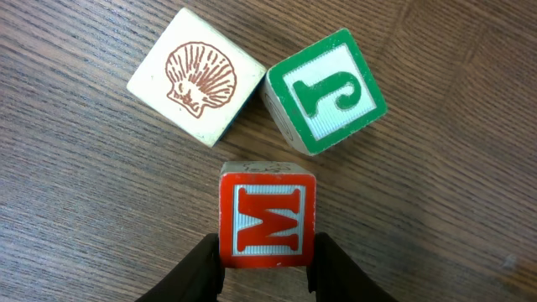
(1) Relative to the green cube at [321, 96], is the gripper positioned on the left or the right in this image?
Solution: Left
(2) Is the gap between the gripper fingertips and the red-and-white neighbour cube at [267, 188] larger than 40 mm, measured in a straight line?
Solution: No
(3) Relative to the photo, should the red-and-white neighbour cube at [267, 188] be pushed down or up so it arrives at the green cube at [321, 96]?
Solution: Up
